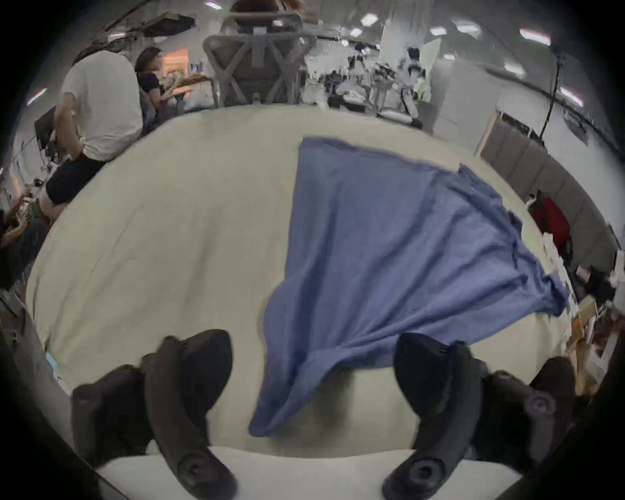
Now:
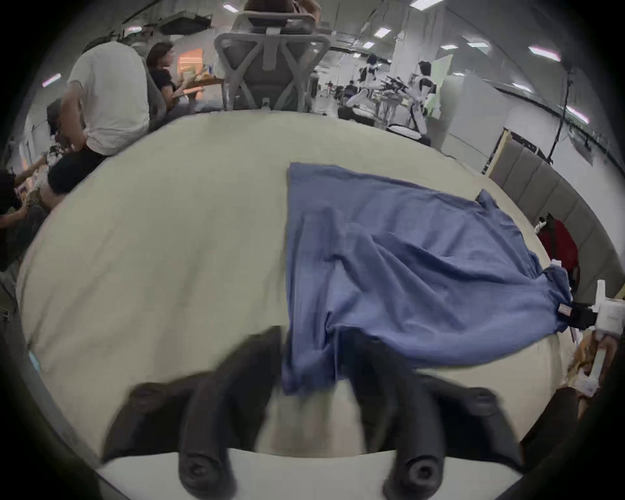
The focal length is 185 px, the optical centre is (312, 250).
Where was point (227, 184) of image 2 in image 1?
[231, 175]
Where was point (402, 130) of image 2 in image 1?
[394, 114]
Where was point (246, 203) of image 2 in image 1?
[250, 190]
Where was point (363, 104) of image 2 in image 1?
[353, 91]
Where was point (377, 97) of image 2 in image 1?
[367, 83]
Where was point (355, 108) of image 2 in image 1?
[346, 95]
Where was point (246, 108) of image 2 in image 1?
[237, 104]
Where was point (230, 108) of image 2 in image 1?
[221, 105]
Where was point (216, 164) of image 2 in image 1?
[218, 158]
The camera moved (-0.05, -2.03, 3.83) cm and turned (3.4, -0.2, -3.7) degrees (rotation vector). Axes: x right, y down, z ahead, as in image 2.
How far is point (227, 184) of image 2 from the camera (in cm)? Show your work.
In image 1: (231, 175)
Lens distortion: too large to triangulate
Depth by eye ~ 25.3 cm
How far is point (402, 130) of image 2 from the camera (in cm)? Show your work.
In image 1: (394, 114)
Lens distortion: too large to triangulate
Depth by eye ~ 215.7 cm
